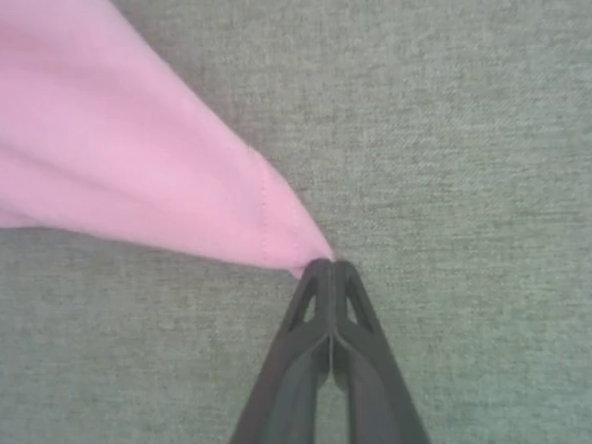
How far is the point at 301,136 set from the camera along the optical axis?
0.349 ft

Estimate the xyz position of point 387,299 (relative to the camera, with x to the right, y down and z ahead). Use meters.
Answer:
(0.023, 0.019, 0.097)

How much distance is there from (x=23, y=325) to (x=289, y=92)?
0.350 ft

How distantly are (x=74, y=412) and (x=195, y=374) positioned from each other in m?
0.042

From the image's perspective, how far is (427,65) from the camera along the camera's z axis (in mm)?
101

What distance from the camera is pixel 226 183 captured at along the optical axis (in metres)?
0.105

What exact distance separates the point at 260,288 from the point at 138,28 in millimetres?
88

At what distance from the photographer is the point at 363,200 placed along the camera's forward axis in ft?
0.332

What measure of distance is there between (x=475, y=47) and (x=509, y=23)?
0.033ft

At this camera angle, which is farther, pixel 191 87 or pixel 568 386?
pixel 191 87

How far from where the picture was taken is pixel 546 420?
0.087 m

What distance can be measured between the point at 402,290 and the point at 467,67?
0.058 metres

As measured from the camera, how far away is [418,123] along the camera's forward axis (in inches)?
3.92

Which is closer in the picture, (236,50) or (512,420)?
(512,420)

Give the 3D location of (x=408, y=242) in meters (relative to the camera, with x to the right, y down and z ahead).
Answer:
(0.028, 0.005, 0.097)

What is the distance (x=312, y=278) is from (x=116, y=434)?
0.252 ft

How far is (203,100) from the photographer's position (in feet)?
0.377

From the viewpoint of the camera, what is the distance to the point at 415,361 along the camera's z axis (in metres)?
0.095

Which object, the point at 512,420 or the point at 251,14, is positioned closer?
the point at 512,420

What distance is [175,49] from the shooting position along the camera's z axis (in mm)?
119

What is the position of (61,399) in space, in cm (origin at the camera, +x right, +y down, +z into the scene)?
(-7.0, 5.3, 11.8)
